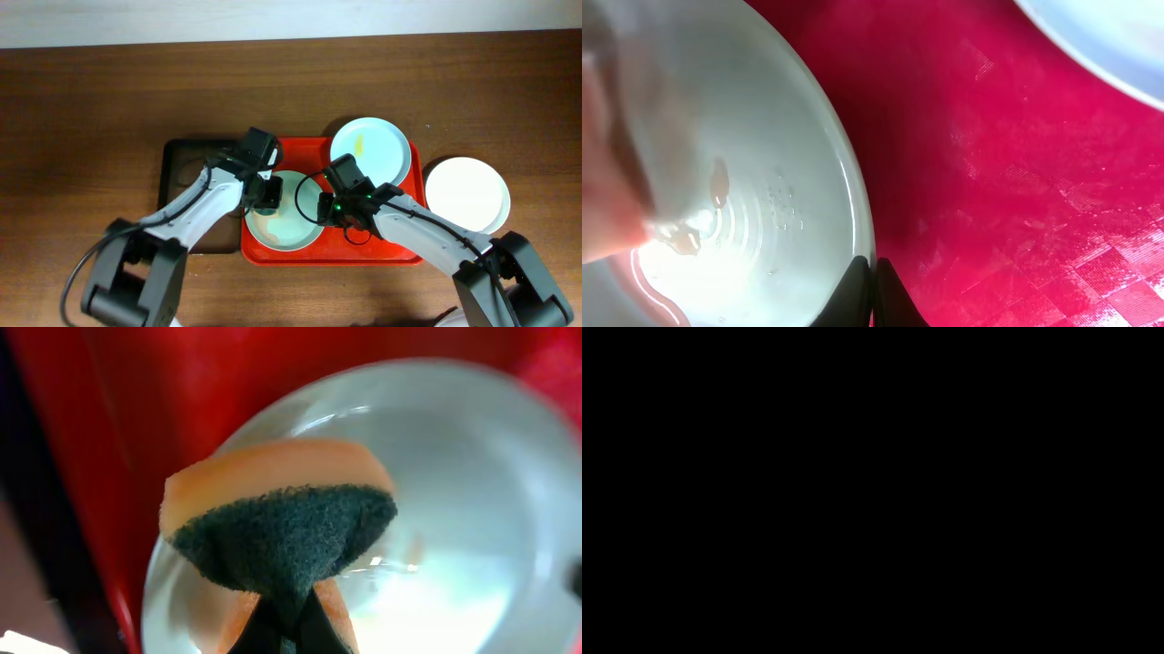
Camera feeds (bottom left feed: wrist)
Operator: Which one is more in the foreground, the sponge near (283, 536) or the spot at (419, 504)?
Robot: the sponge near (283, 536)
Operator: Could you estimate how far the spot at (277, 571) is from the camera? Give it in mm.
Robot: 76 millimeters
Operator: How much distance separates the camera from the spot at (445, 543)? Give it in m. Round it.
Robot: 0.13 meters
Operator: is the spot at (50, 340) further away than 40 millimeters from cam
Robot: yes
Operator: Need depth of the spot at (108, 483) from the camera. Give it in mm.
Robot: 103 millimeters
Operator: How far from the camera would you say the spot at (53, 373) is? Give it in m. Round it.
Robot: 0.09 meters
